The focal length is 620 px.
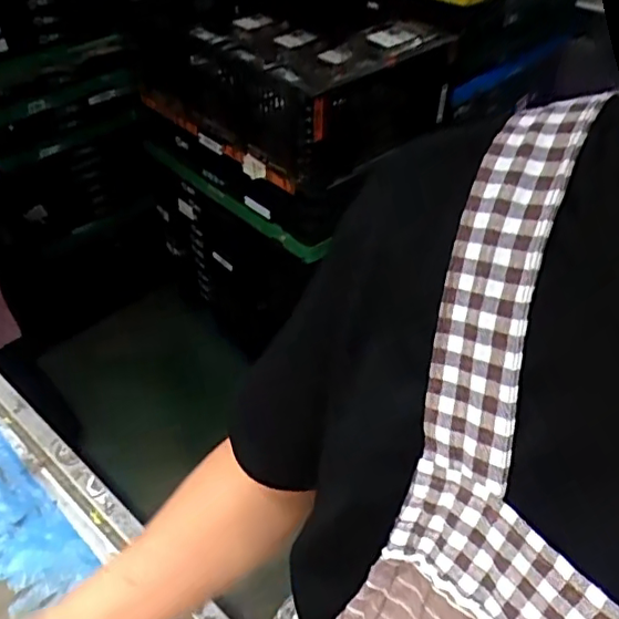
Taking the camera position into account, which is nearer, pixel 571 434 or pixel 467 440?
pixel 571 434

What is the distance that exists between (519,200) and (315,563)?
0.191 metres

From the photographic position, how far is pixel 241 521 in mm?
407

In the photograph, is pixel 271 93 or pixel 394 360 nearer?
pixel 394 360

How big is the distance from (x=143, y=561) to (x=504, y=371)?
10.85 inches

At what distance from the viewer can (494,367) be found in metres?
0.219

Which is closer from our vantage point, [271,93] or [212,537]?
[212,537]

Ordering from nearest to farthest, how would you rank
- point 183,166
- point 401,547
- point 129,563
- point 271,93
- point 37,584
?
point 401,547 < point 129,563 < point 37,584 < point 271,93 < point 183,166

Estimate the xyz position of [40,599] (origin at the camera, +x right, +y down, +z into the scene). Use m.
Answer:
(-0.242, 0.261, 0.551)

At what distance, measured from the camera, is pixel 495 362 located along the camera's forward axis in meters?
0.219

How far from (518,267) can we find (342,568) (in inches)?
6.14

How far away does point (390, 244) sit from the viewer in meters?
1.264

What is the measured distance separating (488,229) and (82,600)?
31.7cm

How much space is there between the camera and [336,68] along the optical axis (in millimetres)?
1102

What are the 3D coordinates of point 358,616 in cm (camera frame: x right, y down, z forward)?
(2.2, 13.6, 27.2)

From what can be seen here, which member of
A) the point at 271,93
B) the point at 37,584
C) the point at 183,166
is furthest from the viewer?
the point at 183,166

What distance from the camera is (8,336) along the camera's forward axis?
1.047 m

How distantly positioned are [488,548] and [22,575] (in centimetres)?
49.3

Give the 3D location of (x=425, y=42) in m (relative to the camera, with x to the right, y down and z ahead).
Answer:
(0.197, -0.451, 1.048)

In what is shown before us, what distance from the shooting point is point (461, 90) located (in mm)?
1203

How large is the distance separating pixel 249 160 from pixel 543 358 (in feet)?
2.970

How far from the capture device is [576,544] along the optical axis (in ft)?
0.654

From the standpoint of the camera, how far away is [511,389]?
214 millimetres
